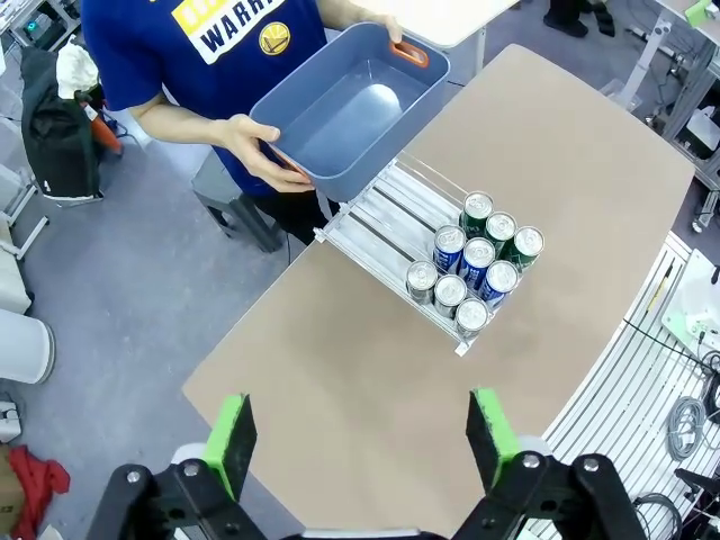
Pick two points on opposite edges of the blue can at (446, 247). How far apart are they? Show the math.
Actual size ≈ 4.4 cm
Endpoints: (435, 246), (461, 250)
Size in the image = √((461 − 435)² + (250 − 246)²) = 26 px
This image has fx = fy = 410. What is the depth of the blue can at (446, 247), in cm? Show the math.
Distance from the camera = focal length × actual size ÷ size in the image = 410 × 4.4 ÷ 26 = 69.4 cm
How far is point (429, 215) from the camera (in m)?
0.804
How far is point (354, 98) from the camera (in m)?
0.641
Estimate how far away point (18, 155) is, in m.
2.367
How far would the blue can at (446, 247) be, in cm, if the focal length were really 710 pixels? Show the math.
Distance from the camera = focal length × actual size ÷ size in the image = 710 × 4.4 ÷ 26 = 120.2 cm
